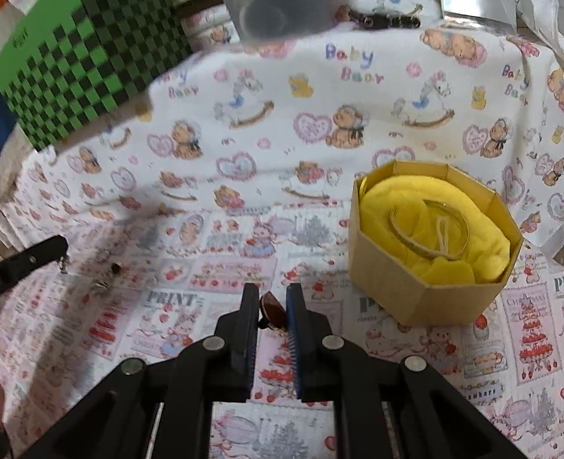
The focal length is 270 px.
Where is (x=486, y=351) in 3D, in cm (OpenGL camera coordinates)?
(12.8, -7.7, -11.9)

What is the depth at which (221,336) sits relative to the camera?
0.09 m

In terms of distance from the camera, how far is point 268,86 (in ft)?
0.55

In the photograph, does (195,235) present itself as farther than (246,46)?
Yes

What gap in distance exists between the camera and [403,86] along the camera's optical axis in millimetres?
143

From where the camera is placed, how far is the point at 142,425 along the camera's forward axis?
1.96 inches

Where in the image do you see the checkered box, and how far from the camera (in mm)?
(98, 57), 130 mm

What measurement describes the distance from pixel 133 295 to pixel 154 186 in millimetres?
111

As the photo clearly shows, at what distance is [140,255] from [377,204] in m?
0.23

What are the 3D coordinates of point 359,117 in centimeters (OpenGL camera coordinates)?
(5.6, 7.9, -17.5)

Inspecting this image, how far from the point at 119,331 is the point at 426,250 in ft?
0.79

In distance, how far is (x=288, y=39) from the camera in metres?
0.15

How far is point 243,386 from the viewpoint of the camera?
6.8 cm

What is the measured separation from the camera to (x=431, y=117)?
15.5 cm

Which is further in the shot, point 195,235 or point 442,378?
point 195,235

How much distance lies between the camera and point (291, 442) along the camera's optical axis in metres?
0.11

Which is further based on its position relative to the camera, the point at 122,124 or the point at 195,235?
the point at 195,235

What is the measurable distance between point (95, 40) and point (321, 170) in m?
0.21
